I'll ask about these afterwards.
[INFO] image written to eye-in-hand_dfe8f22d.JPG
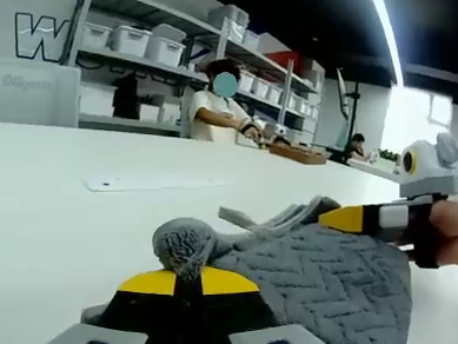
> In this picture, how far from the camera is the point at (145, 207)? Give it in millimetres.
It's about 241 mm away.
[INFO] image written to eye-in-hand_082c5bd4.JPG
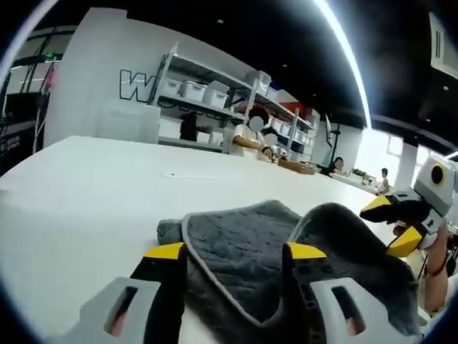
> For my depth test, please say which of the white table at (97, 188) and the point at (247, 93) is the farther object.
The point at (247, 93) is deeper.
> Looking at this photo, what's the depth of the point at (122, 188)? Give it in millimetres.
About 272 mm from the camera.
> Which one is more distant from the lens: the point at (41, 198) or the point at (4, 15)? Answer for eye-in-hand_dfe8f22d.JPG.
The farther one is the point at (4, 15).
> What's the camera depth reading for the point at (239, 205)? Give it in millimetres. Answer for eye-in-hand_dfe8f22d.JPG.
About 323 mm from the camera.
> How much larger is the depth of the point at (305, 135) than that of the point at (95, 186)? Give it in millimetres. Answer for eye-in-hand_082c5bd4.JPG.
It's 3729 mm farther away.
